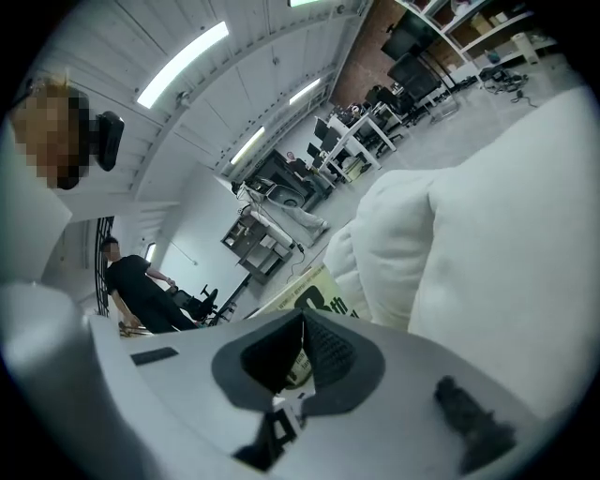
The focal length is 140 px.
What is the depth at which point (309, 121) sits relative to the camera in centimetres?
411.5

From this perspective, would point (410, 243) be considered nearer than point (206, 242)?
Yes

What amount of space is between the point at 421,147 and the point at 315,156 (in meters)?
2.58

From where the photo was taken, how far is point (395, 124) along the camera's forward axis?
3.31 metres

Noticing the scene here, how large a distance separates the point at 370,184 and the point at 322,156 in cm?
184.7

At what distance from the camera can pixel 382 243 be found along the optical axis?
19.3 cm

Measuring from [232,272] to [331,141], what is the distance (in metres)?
3.43

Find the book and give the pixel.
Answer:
[315,290]

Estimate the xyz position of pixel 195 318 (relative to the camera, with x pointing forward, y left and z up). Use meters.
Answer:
(1.809, 1.735, -1.283)

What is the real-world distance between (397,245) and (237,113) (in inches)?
152.42

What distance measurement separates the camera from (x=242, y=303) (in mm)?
2039

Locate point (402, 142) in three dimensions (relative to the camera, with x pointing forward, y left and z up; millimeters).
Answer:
(1908, -1783, 1733)

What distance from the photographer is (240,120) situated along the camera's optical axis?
260.4 cm

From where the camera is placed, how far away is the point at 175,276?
2.99m

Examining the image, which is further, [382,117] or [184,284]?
[184,284]

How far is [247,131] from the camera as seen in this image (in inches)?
122.39

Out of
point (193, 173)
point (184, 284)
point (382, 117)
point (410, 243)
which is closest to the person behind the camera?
point (410, 243)

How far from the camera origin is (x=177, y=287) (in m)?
2.13
